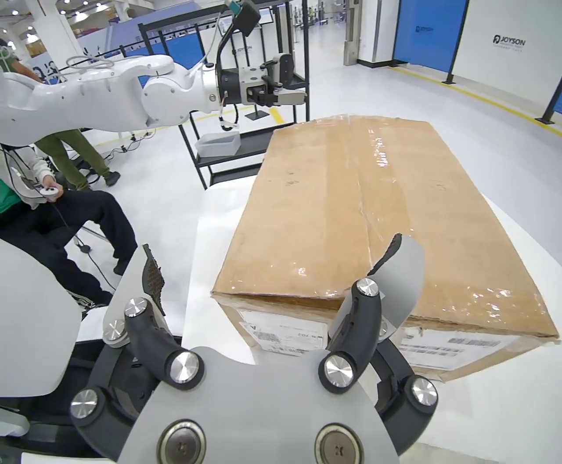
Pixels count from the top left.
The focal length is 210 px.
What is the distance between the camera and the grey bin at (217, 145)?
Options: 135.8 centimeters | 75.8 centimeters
135.8 centimeters
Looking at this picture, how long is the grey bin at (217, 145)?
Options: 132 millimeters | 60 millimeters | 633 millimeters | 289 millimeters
289 millimeters
